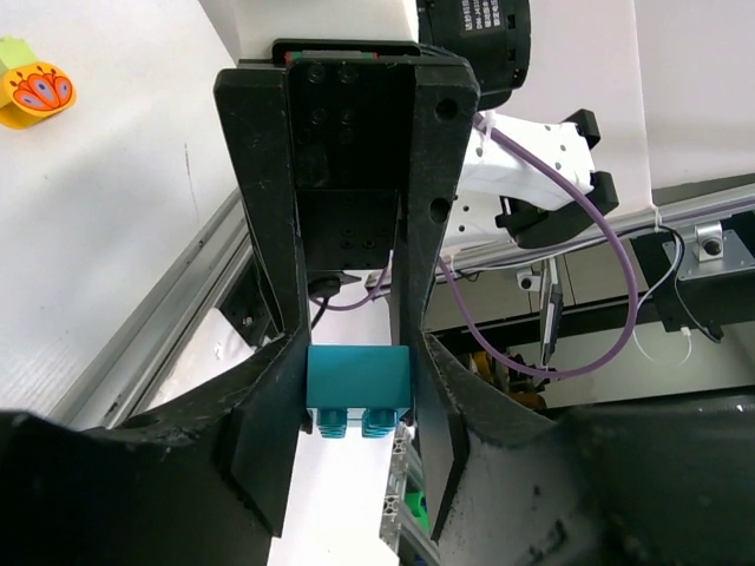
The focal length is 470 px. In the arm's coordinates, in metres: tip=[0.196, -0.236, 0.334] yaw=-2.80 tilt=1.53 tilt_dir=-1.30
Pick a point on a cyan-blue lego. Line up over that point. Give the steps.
Cyan-blue lego: pixel (358, 383)
Where the gripper would land: (358, 339)
Gap right in the image ≈ 0.002 m
Gap up in the image ≈ -0.015 m
Image right, in the arm's axes = (cos(yaw), sin(yaw)) = (cos(-2.80), sin(-2.80)) = (-0.942, -0.335)
Image up, in the arm's axes = (-sin(yaw), cos(yaw)) = (0.335, -0.942)
Move = gap right · image right + gap up · image up = 0.002 · (-0.942, -0.335) + (-0.015) · (0.335, -0.942) = (-0.007, 0.013) m
Target = tip + move = (0.196, -0.236) + (-0.007, 0.013) = (0.189, -0.223) m
Length of the move = √((-0.007)² + 0.013²) = 0.015 m
Lined up already (within 0.02 m)? 0.015 < 0.02, so yes
